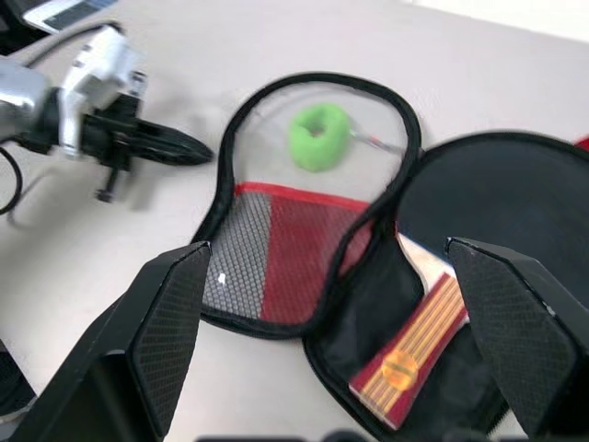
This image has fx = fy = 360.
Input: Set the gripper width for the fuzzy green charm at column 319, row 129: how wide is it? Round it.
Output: 6 cm
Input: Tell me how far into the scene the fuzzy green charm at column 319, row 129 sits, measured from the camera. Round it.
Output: 36 cm
